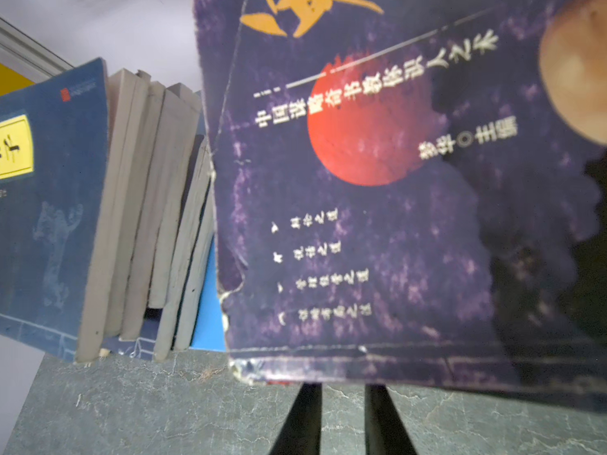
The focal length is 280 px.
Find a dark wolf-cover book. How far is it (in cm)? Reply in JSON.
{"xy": [28, 144], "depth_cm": 16.0}
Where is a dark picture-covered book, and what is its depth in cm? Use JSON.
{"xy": [472, 182], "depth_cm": 6.0}
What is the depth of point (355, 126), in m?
0.070
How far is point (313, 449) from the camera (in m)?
0.066
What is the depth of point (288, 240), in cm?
7.2
